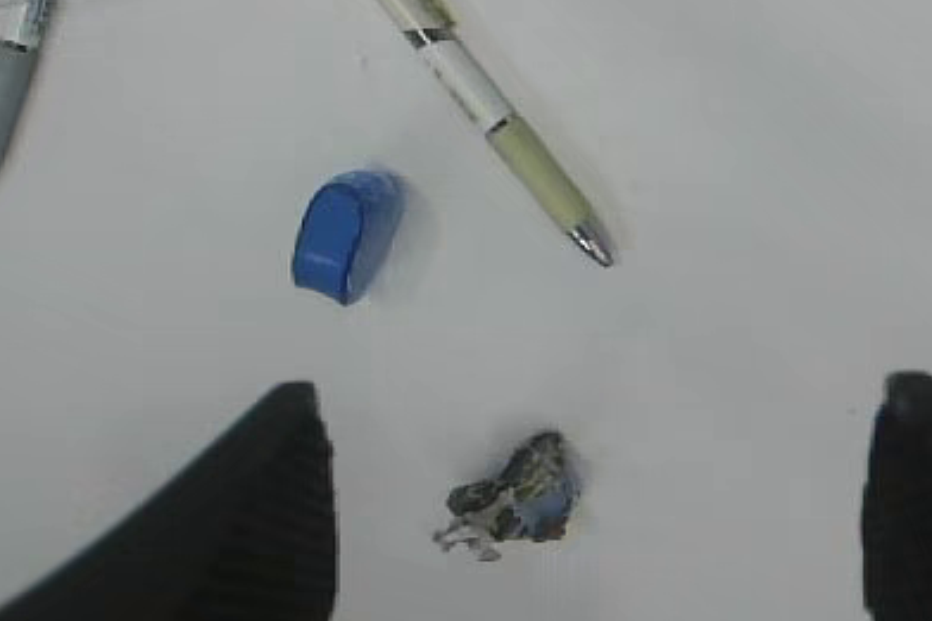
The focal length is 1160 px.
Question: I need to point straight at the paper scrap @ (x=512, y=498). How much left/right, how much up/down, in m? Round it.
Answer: 0.02 meters to the left, 0.16 meters down.

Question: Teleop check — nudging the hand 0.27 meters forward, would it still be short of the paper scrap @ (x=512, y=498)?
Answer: No.

